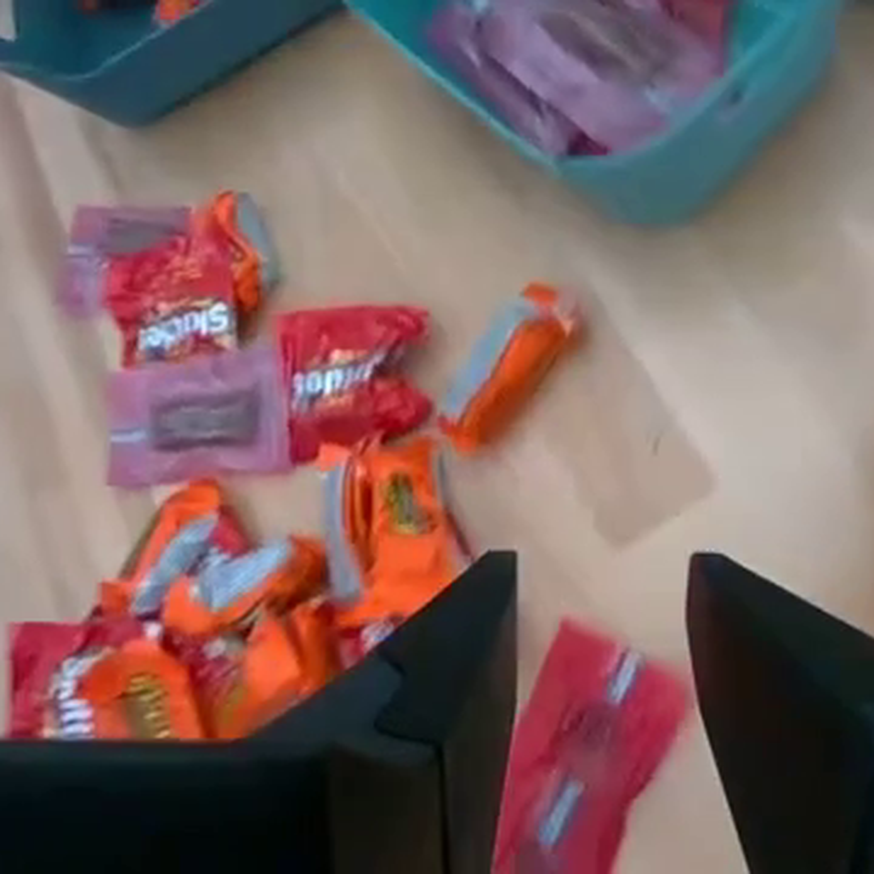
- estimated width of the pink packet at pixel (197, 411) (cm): 5.9
